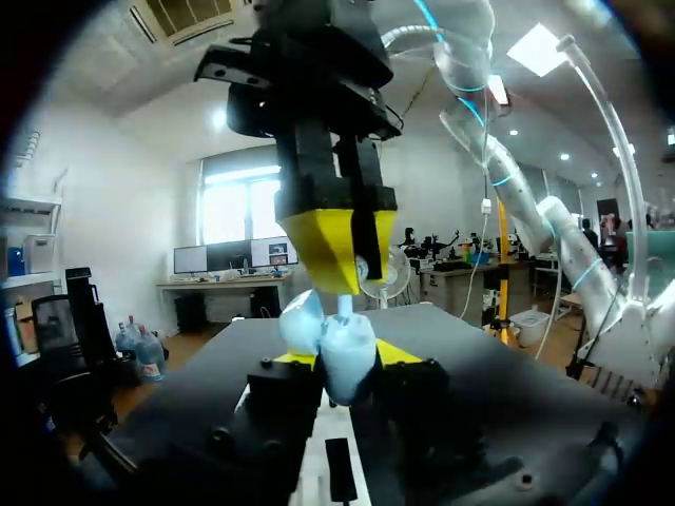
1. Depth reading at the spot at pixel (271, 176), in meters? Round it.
2.8 meters
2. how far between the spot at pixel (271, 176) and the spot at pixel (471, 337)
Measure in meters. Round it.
3.0 meters
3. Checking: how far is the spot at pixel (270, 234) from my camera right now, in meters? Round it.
2.8 meters
